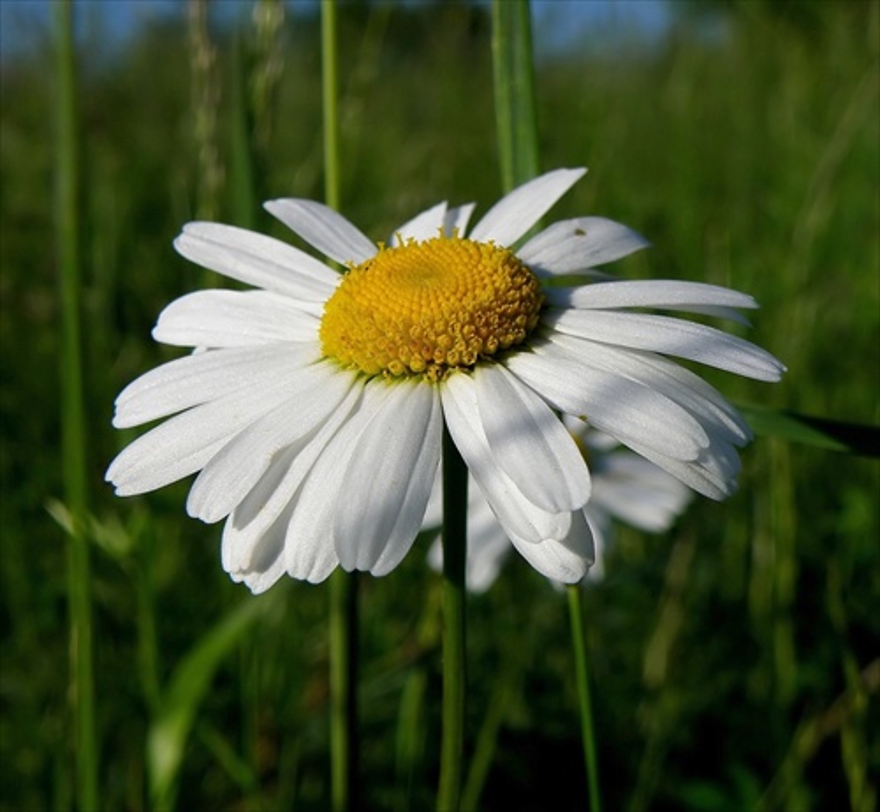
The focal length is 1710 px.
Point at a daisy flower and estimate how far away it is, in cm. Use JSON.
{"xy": [419, 365], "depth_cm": 13.0}
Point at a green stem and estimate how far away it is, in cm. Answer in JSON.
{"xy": [451, 622], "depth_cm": 12.3}
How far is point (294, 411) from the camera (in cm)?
12.7
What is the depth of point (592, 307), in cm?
13.4
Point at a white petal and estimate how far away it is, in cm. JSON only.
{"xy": [669, 340], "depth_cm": 12.5}
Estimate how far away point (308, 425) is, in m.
0.125
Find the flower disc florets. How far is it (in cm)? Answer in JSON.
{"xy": [430, 309], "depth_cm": 13.1}
